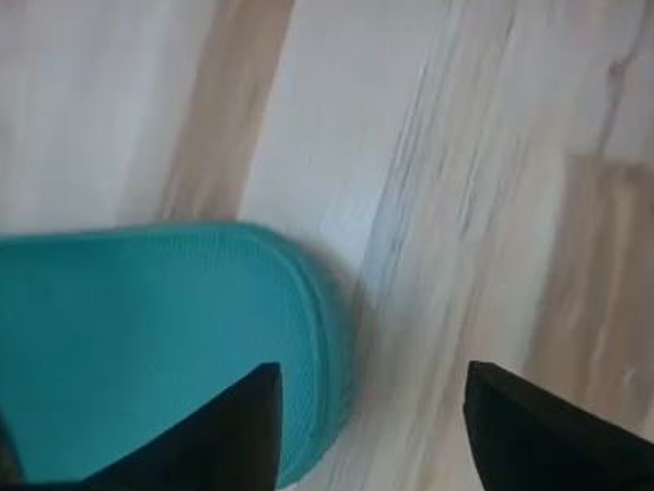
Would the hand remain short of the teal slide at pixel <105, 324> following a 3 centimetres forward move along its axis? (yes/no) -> yes
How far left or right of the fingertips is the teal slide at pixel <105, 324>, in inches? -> left 3.4
